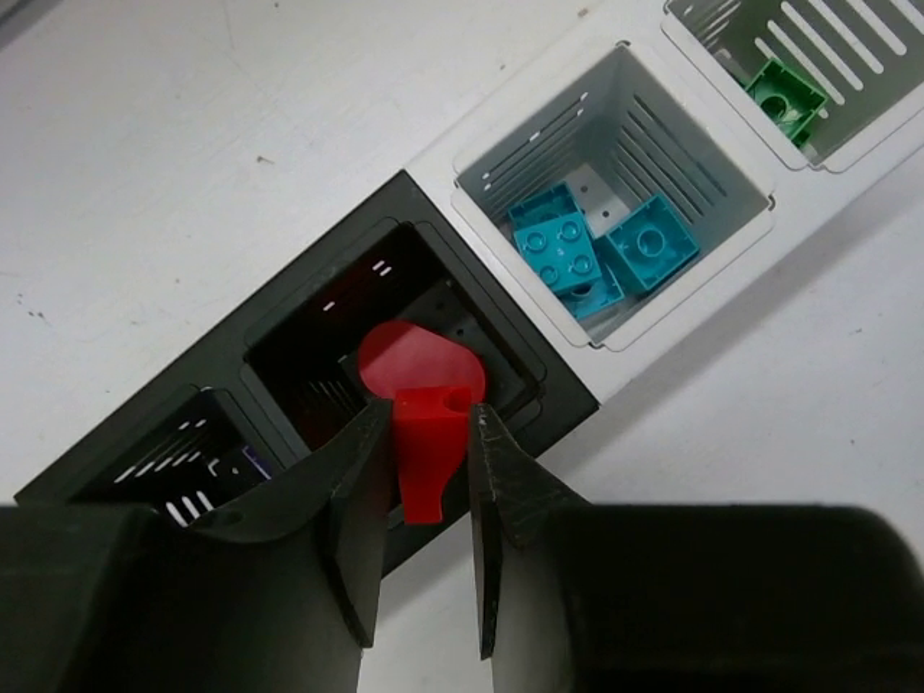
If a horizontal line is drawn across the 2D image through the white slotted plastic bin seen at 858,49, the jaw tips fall below it.
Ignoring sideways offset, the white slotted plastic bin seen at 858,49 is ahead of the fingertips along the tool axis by 6.2 in.
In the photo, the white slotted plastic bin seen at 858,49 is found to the right of the gripper.
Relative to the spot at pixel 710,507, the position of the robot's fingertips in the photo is higher.
